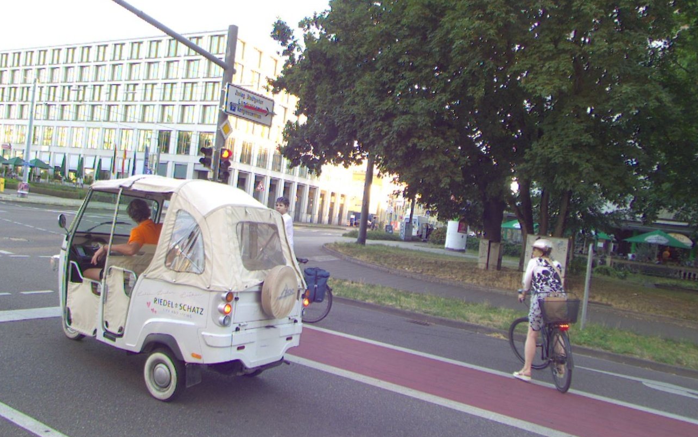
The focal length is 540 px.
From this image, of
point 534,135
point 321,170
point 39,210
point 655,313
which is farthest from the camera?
point 39,210

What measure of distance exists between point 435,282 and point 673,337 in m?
6.54

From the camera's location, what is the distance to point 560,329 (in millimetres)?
6309

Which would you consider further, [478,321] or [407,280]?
[407,280]

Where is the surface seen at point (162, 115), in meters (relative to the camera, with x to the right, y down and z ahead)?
(-26.00, -13.78, 72.62)

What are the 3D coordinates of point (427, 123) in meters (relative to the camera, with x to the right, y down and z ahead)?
(1.95, -2.31, 13.82)

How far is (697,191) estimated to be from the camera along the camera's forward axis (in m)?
17.2

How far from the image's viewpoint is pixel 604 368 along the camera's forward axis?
8.42 m

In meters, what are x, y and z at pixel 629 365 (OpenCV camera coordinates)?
(4.53, 2.29, 9.09)

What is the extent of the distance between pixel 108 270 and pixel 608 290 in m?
15.6

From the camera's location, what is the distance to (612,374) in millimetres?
8103

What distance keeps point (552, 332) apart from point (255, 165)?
70747mm

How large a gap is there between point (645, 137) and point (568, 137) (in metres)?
4.94

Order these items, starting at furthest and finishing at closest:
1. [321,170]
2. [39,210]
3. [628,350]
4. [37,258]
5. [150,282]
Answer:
[39,210]
[321,170]
[37,258]
[628,350]
[150,282]

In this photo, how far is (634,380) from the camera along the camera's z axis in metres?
7.83

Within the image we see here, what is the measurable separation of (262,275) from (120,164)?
78513 mm

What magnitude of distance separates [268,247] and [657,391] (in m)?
5.52

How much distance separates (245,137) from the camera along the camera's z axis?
72165 mm

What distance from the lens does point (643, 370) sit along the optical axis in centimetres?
873

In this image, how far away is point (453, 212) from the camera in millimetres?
21564

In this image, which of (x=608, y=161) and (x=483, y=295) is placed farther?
(x=483, y=295)

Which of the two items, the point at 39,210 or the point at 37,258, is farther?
the point at 39,210

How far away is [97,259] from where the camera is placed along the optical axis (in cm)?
462
